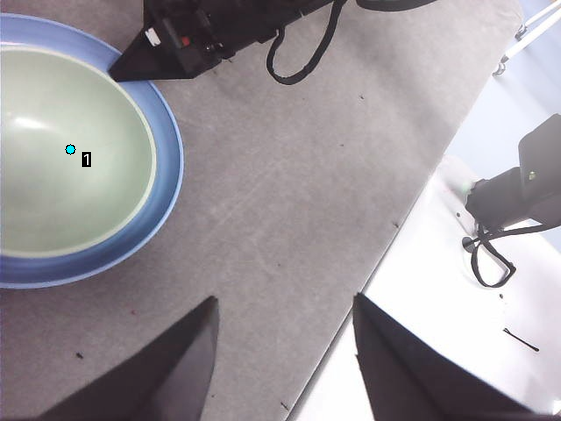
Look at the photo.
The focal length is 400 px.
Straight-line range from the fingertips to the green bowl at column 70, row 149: 257mm.
